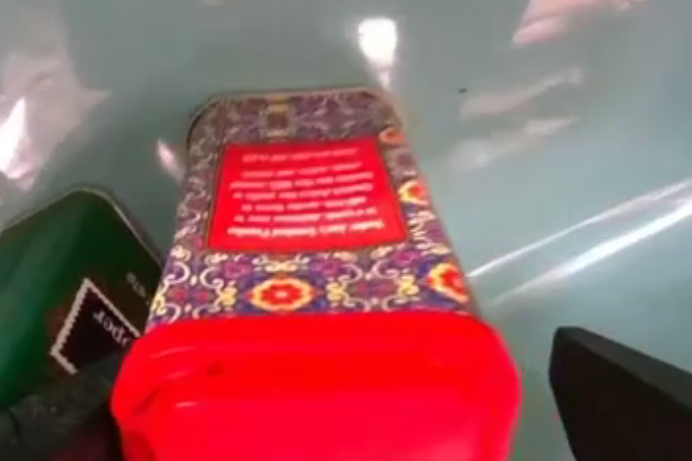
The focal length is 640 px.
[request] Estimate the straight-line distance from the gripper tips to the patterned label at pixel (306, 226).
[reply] 3.0 cm
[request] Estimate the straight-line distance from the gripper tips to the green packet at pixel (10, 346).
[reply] 5.7 cm
